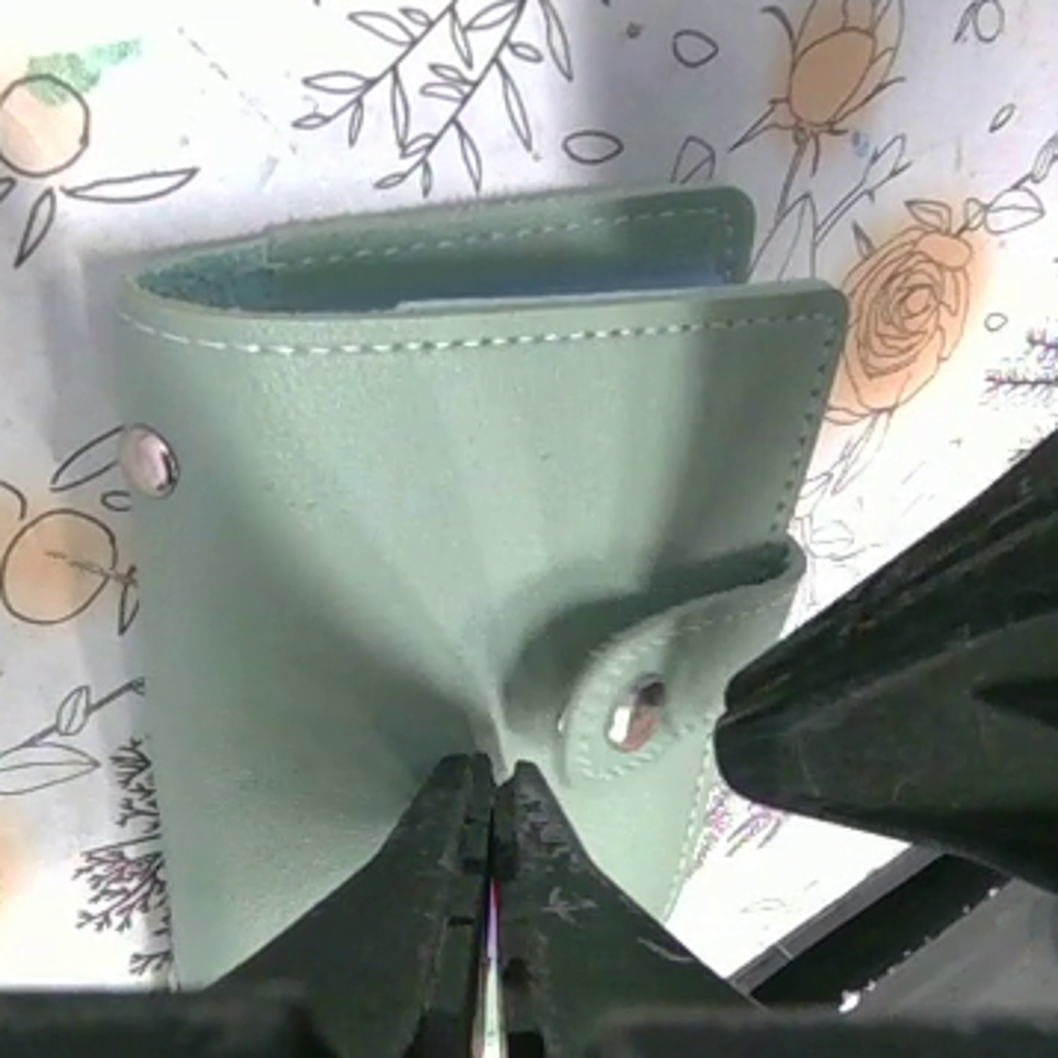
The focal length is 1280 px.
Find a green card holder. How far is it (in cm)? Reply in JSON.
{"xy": [477, 403], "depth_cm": 12.2}
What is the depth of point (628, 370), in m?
0.128
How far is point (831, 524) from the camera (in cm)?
18.7
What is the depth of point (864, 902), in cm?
25.5
